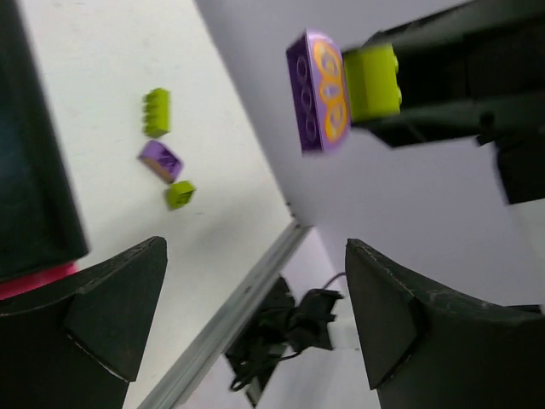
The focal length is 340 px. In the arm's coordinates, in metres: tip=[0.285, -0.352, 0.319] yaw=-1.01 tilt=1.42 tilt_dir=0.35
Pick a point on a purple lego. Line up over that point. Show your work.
Purple lego: pixel (315, 59)
Where the gripper would land: (2, 302)
Error right in the picture: about 0.005 m
Error up in the picture: about 0.096 m
Picture right, in the arm's axes = (cos(yaw), sin(yaw)) = (cos(-1.01), sin(-1.01)) = (0.532, -0.847)
Picture up, in the arm's axes = (-sin(yaw), cos(yaw)) = (0.847, 0.532)
Move = error right * picture right + error up * picture up = 0.005 * (0.532, -0.847) + 0.096 * (0.847, 0.532) = (0.084, 0.047) m
New position = tip + move = (0.285, -0.352) + (0.084, 0.047) = (0.369, -0.305) m
Length of the move = sqrt(0.084^2 + 0.047^2) = 0.096 m
Lined up already (within 0.02 m)? 0.096 >= 0.02, so no
